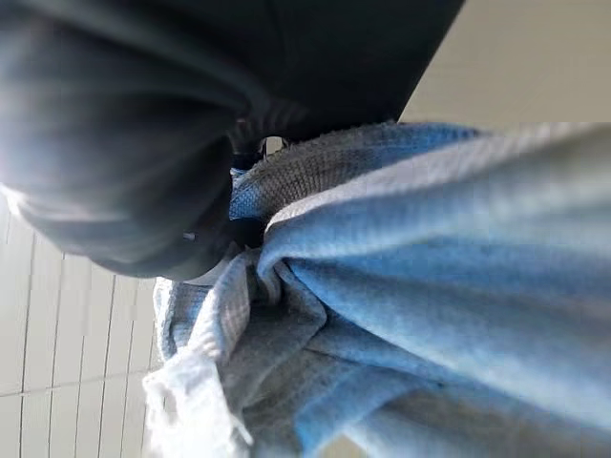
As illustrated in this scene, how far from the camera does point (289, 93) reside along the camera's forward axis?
0.084 m

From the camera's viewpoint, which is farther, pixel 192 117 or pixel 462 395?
pixel 462 395

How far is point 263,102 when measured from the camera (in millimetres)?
82

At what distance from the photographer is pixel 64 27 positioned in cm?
4.4

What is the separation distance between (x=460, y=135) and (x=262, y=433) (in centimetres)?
11.7

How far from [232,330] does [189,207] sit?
4.2 centimetres

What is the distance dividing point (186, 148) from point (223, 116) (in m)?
0.011

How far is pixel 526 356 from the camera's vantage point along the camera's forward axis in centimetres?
8.3

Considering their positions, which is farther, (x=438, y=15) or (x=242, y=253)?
(x=242, y=253)

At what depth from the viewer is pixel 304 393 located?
9.6 centimetres

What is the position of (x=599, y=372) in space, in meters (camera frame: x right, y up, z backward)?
(0.081, -0.034, -0.078)

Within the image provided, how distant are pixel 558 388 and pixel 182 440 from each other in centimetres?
10.7

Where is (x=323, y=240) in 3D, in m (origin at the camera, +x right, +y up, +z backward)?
(0.010, 0.001, -0.096)

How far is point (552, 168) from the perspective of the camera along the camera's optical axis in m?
0.078

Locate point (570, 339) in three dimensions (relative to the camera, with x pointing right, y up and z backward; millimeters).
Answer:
(77, -26, -83)

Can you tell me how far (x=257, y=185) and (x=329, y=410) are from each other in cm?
7.7

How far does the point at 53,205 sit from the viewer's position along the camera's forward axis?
6.7 centimetres

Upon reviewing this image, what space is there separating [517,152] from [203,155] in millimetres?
83

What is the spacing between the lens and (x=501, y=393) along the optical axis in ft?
0.312

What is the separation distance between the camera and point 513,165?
8.1 centimetres
